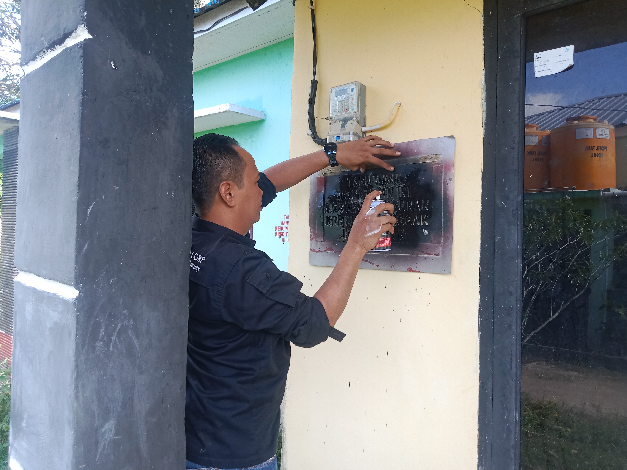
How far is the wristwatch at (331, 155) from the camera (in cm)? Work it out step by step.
Edge pixels: (329, 142), (331, 166)
True span ≈ 7.9 cm
Apparent span = √((331 - 329)² + (166 - 142)²) = 24 px
Focal length ≈ 490 px
Depth = focal length × true span / apparent span = 490 × 7.9 / 24 = 161.3 cm
